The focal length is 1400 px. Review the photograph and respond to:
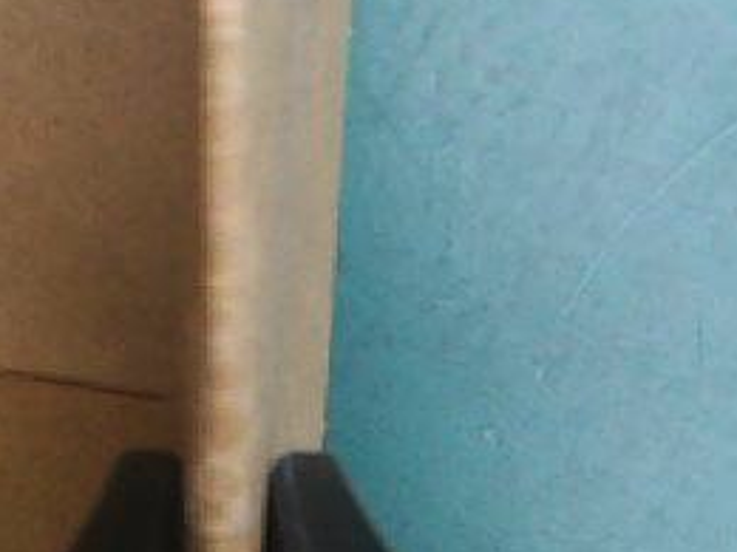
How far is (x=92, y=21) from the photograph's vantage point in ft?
0.596

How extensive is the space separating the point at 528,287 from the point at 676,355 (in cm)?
3.3

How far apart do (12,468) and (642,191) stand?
157mm

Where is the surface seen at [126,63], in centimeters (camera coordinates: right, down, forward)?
(-3.2, -2.8, 18.4)

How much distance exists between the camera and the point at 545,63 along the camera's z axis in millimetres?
301

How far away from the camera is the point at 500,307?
302mm

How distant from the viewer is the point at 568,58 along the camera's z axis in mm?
301

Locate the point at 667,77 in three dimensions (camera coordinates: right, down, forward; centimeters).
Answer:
(6.2, -4.2, 30.2)

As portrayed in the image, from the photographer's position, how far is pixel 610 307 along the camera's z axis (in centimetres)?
30.3

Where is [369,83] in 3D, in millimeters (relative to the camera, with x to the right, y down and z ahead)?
(0, -41, 300)

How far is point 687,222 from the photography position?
0.303 metres

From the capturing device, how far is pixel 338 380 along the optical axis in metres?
0.302

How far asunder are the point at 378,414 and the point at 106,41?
0.455ft

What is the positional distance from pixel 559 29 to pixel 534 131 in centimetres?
2.2

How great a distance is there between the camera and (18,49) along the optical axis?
0.184 m

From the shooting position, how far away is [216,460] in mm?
102

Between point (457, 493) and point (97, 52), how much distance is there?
0.151 metres

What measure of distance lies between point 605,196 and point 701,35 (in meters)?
0.039
